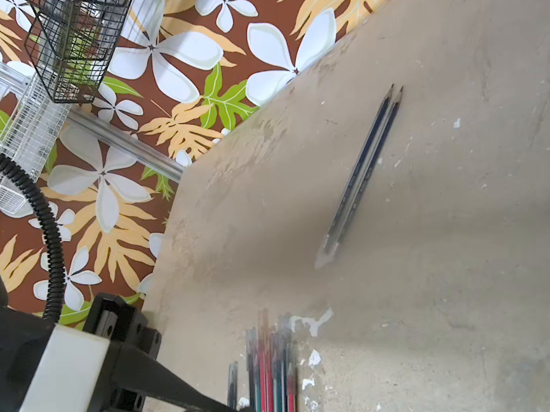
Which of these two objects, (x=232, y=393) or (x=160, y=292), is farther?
(x=160, y=292)

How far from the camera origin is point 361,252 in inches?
13.53

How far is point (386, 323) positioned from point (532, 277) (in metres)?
0.099

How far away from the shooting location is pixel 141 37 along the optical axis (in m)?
0.620

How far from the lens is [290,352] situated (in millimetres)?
349

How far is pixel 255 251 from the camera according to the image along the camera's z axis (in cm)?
48.5

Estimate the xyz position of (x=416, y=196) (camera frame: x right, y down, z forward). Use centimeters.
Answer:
(12.0, -0.6, 32.7)

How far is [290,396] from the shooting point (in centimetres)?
32.1

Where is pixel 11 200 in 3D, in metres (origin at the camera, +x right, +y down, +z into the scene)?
(-0.528, -0.013, 0.593)

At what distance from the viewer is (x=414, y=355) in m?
0.267

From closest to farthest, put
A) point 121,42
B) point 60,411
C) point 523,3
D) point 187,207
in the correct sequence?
point 60,411 < point 523,3 < point 121,42 < point 187,207

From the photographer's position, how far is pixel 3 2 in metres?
0.580

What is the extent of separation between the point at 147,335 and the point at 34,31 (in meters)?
0.694

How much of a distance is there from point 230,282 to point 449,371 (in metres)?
0.315

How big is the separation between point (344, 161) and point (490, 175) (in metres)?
0.158

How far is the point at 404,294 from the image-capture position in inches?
11.58

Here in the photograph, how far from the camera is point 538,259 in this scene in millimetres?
242

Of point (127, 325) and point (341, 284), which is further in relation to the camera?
point (341, 284)

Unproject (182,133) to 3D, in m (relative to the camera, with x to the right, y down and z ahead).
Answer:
(-0.240, -0.171, 0.844)

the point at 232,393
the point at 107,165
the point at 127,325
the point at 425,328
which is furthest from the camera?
the point at 107,165

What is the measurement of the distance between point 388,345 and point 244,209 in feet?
1.072

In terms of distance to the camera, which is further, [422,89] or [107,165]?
[107,165]

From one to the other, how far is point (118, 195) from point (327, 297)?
70.4 centimetres
